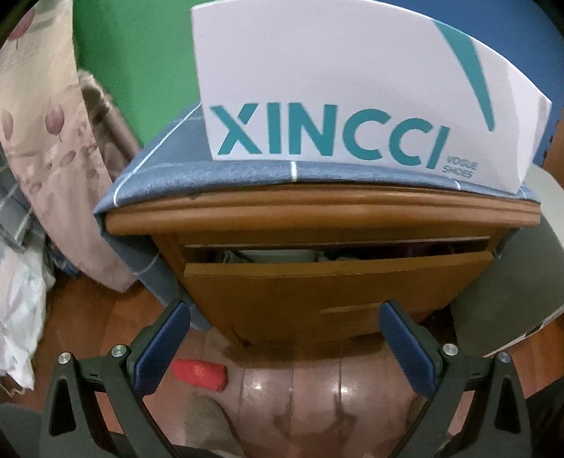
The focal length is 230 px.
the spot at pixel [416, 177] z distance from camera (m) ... 0.158
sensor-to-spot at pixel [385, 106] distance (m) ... 0.132
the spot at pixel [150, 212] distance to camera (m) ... 0.162
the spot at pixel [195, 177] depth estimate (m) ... 0.155
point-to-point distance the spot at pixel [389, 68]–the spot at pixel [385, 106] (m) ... 0.030
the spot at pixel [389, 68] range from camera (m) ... 0.109
